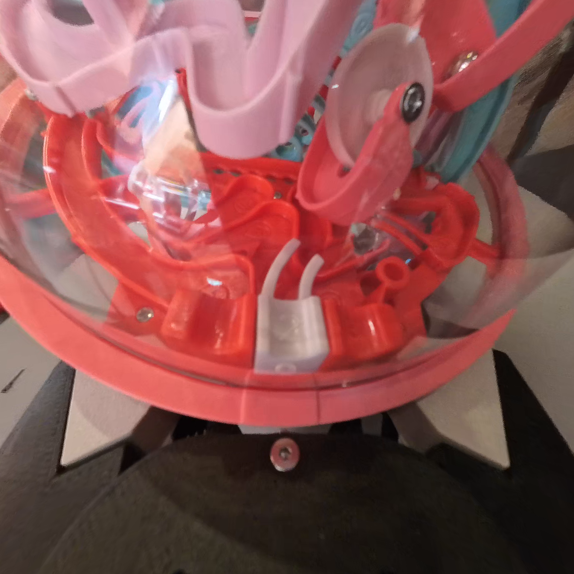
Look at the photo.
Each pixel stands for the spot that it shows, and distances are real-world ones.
distance between the spot at pixel <452, 351> and the spot at pixel <23, 90> = 12.6 cm.
the spot at pixel <452, 351> behind the spot at pixel <454, 547> (depth) = 3.7 cm.
depth at the spot at pixel <209, 40> = 5.0 cm.
the spot at pixel <413, 71> distance from lens = 6.1 cm.
viewer distance to the spot at pixel <1, 122> = 6.0 cm.
camera-to-spot at pixel <112, 511> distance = 4.2 cm.
